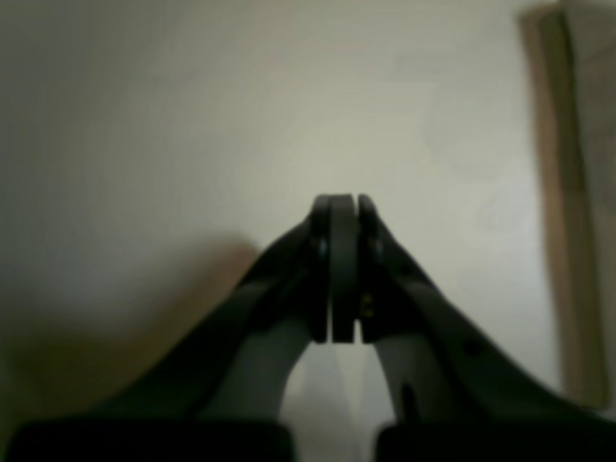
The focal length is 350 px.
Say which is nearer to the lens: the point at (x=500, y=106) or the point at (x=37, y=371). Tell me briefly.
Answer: The point at (x=500, y=106) is closest.
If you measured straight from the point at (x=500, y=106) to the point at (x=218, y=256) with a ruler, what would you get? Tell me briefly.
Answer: Looks like 17.5 centimeters.
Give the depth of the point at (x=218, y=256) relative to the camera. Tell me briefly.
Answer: Depth: 20.8 centimeters.
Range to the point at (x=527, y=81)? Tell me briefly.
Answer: Close to 17.1 centimeters.
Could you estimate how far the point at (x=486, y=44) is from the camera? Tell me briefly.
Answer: Approximately 18.0 centimeters.
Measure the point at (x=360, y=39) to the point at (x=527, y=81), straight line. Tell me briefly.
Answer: 9.4 centimeters
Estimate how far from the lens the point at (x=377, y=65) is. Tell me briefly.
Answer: The camera is 19.6 centimeters from the point at (x=377, y=65).
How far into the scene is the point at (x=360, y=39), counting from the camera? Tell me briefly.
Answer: That's 20.0 centimeters.
